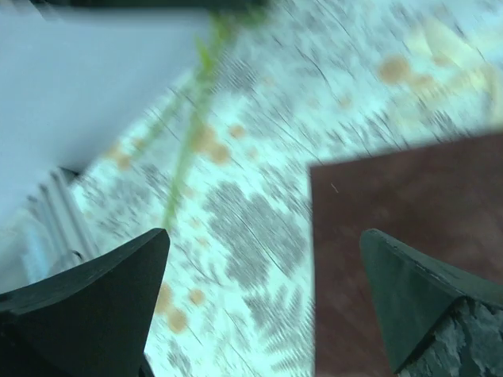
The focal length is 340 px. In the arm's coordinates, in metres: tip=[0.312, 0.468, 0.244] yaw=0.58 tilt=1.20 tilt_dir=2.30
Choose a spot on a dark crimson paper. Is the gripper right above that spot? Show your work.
Dark crimson paper: at (466, 213)
Going straight down, the gripper lands at: (348, 273)
Gap right in the picture ≈ 0.118 m
Gap up in the picture ≈ 0.053 m
Picture right, in the arm's axes = (cos(yaw), sin(yaw)) = (cos(0.58), sin(0.58)) = (0.836, 0.548)
Picture up, in the arm's axes = (-sin(yaw), cos(yaw)) = (-0.548, 0.836)
Move = gap right * picture right + gap up * picture up = 0.118 * (0.836, 0.548) + 0.053 * (-0.548, 0.836) = (0.070, 0.109) m
Goal = tip + move = (0.312, 0.468) + (0.070, 0.109) = (0.382, 0.577) m
Distance to move = sqrt(0.070^2 + 0.109^2) = 0.130 m
Lined up (within 0.02 m)? 0.130 >= 0.02, so no
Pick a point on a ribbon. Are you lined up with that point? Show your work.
Ribbon: at (493, 86)
Going straight down, the gripper lands at: (348, 273)
Gap right in the picture ≈ 0.165 m
Gap up in the picture ≈ 0.186 m
Picture right, in the arm's axes = (cos(yaw), sin(yaw)) = (cos(0.58), sin(0.58)) = (0.836, 0.548)
Picture up, in the arm's axes = (-sin(yaw), cos(yaw)) = (-0.548, 0.836)
Move = gap right * picture right + gap up * picture up = 0.165 * (0.836, 0.548) + 0.186 * (-0.548, 0.836) = (0.036, 0.246) m
Goal = tip + move = (0.312, 0.468) + (0.036, 0.246) = (0.348, 0.714) m
Distance to move = sqrt(0.036^2 + 0.246^2) = 0.249 m
Lined up (within 0.02 m)? 0.249 >= 0.02, so no
